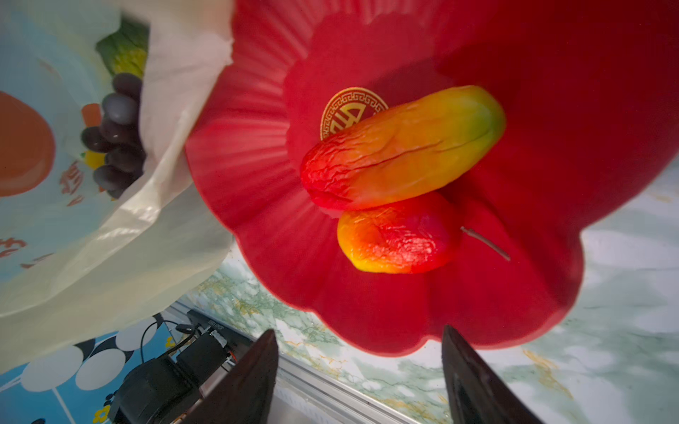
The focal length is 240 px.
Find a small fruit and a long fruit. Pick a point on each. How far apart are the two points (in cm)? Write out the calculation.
Small fruit: at (396, 235), depth ≈ 12.3 cm
Long fruit: at (404, 147), depth ≈ 10.6 cm
Difference in the image plane ≈ 3.9 cm
Depth difference = 12.3 − 10.6 = 1.7 cm
Straight-line distance = √(difference in the image plane² + depth difference²) = √(3.9² + 1.7²) = 4.3 cm
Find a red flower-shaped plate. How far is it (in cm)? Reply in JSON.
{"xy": [264, 227], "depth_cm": 19.9}
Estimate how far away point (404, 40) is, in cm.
12.7
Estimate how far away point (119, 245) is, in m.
0.12
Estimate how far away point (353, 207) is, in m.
0.13
